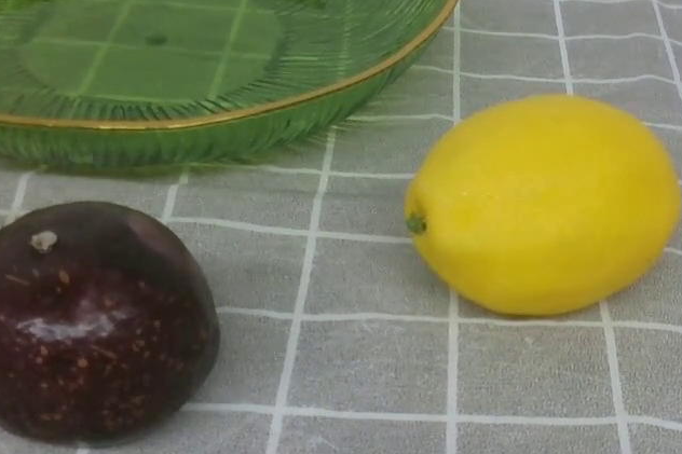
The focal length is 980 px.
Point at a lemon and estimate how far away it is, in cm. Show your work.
Pixel: (544, 201)
Edge pixels: (426, 263), (661, 145)
Size in the image = √((661 - 426)² + (263 - 145)²) = 263 px
Physical size ≈ 8.0 cm
Distance from the camera = focal length × physical size / size in the image = 980 × 8.0 / 263 = 29.8 cm
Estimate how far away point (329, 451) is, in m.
0.27
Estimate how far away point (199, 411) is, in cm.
27.5
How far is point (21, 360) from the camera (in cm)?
23.6
